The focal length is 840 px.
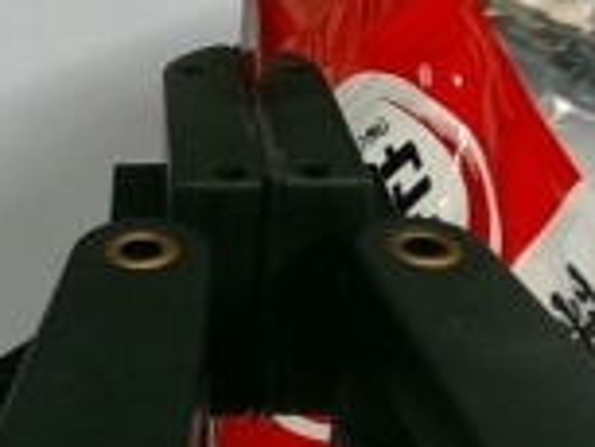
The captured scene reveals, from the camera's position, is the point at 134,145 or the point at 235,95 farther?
the point at 134,145

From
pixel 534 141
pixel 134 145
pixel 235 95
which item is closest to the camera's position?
pixel 235 95

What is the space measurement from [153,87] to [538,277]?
0.388 feet

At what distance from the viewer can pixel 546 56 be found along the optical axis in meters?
0.293

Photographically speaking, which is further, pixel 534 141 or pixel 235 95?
pixel 534 141

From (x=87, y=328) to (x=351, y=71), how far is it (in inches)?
4.82

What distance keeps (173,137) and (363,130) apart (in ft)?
0.292

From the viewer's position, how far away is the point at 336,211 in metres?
0.089

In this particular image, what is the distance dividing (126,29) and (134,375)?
0.209m

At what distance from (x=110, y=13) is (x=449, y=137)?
12.0 centimetres

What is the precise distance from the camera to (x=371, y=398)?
0.082m

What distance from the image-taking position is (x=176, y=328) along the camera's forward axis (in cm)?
6.8

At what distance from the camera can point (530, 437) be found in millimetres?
60

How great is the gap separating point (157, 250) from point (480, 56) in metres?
0.135

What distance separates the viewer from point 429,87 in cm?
19.0

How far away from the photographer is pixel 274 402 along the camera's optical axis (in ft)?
0.312

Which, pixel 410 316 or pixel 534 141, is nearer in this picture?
pixel 410 316

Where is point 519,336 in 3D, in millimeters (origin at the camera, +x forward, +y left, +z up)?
(70, -17, -9)

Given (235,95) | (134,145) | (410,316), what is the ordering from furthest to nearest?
(134,145) > (235,95) > (410,316)

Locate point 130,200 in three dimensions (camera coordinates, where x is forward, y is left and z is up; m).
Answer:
(0.098, 0.020, 0.003)

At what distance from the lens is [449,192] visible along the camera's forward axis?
7.52 inches

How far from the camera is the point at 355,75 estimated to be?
0.180m

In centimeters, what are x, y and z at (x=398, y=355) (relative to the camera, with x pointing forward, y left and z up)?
(7.1, -0.8, -1.1)
